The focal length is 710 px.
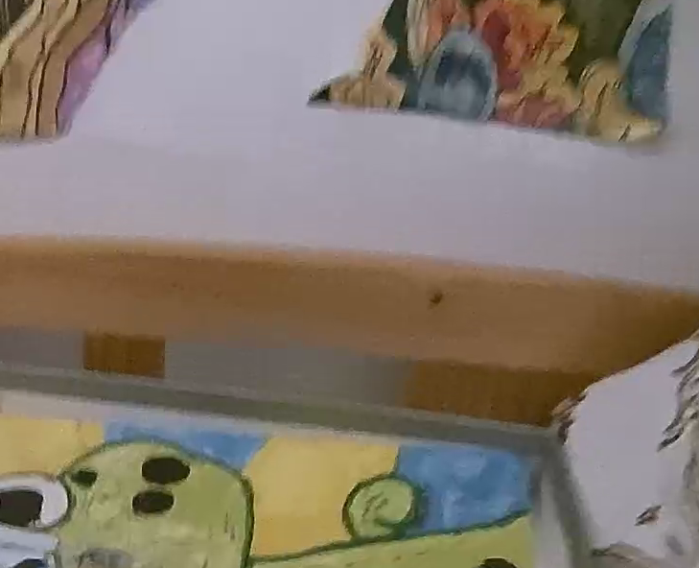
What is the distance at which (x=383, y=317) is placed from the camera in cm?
39.4

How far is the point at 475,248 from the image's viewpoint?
1.507 feet

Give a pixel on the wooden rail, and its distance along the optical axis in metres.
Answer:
(257, 291), 0.392 metres

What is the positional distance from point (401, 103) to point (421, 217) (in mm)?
74

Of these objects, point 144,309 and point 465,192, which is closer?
point 144,309

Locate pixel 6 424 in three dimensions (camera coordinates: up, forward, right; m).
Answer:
(-0.073, 0.355, -0.187)

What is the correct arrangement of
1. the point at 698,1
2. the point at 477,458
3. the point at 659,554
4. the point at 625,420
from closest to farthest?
the point at 659,554 → the point at 625,420 → the point at 477,458 → the point at 698,1

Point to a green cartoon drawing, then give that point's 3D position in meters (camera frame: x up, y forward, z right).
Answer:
(198, 531), at (-0.109, 0.300, -0.066)

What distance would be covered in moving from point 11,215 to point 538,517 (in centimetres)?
37.6

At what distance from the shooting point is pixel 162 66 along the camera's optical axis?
0.436 meters

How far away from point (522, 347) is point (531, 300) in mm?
27

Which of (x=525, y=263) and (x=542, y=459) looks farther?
(x=525, y=263)

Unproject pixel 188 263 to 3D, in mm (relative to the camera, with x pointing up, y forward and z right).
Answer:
(12, 389, -88)

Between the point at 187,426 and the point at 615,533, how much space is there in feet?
0.713

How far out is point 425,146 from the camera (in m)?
0.450

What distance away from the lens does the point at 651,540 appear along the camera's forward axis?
0.252 meters

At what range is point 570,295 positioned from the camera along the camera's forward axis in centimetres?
39.5

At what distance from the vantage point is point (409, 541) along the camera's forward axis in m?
0.302

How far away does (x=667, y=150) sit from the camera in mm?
452
